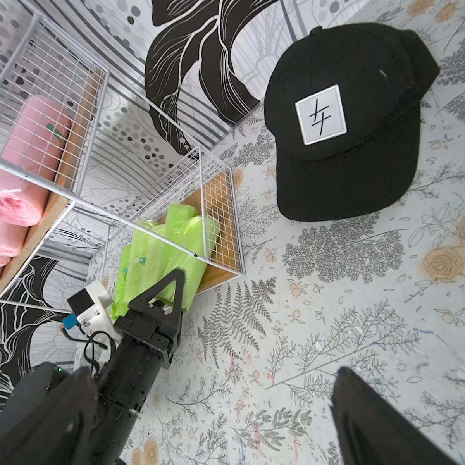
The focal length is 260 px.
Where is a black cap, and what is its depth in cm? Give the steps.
Position in the image: (352, 78)
Endpoints: (345, 25), (363, 214)
Span in the image = √((363 − 345)² + (214 − 25)²) = 190 px
True span ≈ 19.5 cm
Distance = focal length × true span ÷ span in the image = 260 × 19.5 ÷ 190 = 26.7 cm
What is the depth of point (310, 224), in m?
0.337
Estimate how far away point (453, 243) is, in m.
0.234
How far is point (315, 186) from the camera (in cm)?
32.0
